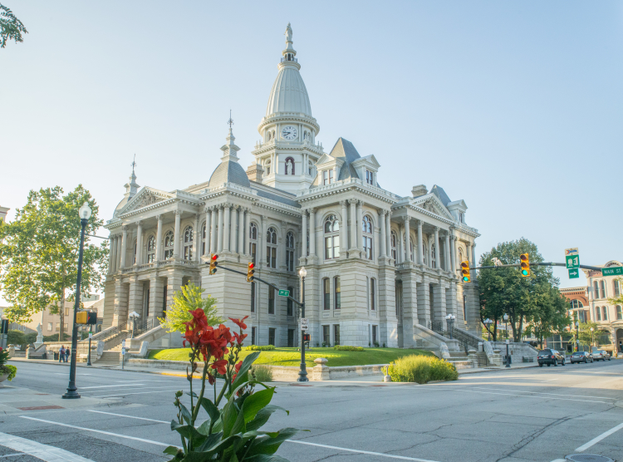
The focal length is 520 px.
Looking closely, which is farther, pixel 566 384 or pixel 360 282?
pixel 360 282

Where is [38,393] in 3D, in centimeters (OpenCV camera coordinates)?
(-996, 593, 1912)

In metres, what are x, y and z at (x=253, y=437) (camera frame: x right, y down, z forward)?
(-0.43, 1.54, 3.91)

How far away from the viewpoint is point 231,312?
4738 cm

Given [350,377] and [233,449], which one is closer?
[233,449]

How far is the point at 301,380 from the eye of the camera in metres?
28.0

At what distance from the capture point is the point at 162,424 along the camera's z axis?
12.3 m

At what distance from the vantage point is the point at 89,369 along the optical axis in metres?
37.9

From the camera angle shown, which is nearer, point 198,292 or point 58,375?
point 58,375

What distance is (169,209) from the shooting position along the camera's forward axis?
5250 cm

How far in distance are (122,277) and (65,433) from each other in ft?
163

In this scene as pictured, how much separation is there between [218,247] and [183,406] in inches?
1785

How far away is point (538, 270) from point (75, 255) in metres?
54.6

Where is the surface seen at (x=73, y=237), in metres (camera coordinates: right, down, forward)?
(-27.32, 0.72, 60.16)

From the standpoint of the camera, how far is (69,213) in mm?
59656

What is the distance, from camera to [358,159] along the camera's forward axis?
52.4 metres

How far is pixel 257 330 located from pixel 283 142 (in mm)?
29961

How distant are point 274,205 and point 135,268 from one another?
53.9ft

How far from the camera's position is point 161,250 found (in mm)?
54875

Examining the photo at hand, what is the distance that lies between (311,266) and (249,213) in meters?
8.09

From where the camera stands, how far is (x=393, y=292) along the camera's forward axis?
166 feet

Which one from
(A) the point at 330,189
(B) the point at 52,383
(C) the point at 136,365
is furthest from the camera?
(A) the point at 330,189

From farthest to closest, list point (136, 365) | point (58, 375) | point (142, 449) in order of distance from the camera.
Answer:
point (136, 365), point (58, 375), point (142, 449)
